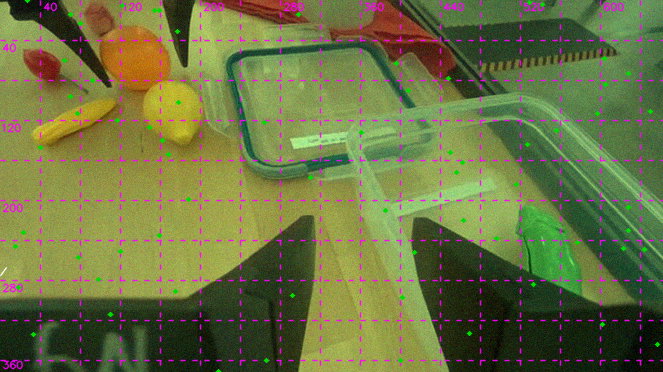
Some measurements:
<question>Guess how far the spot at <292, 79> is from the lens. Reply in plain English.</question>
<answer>The spot at <292, 79> sits about 33.6 centimeters away.</answer>
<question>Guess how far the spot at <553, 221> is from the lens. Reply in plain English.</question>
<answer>It's roughly 23.0 centimeters from the lens.</answer>
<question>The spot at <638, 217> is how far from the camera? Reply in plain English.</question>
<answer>Looks like 20.7 centimeters.</answer>
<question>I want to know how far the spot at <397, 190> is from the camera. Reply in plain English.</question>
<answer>The spot at <397, 190> sits about 27.2 centimeters away.</answer>
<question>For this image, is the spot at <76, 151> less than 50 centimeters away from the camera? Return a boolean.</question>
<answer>true</answer>
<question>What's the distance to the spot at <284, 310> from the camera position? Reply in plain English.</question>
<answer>Its depth is about 7.1 centimeters.</answer>
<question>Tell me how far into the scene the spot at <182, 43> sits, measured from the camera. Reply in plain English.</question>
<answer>Roughly 30.6 centimeters.</answer>
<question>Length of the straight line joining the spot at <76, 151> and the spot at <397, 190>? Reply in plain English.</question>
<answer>It comes to 25.4 centimeters.</answer>
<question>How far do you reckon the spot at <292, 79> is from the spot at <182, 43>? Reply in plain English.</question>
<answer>approx 10.5 centimeters</answer>
